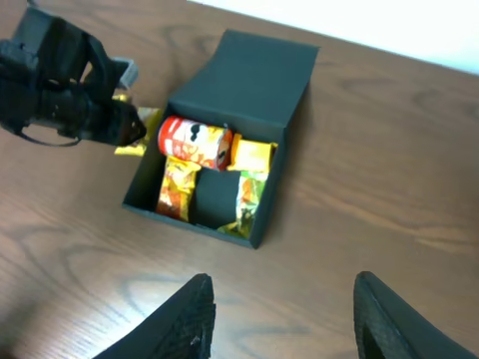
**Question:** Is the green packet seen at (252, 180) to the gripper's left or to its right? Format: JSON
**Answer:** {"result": "left"}

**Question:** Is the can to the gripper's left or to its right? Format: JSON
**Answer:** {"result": "left"}

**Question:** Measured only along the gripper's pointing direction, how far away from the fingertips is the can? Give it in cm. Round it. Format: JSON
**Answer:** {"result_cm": 41}

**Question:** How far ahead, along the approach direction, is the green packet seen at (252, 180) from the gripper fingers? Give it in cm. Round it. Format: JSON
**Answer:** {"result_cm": 40}

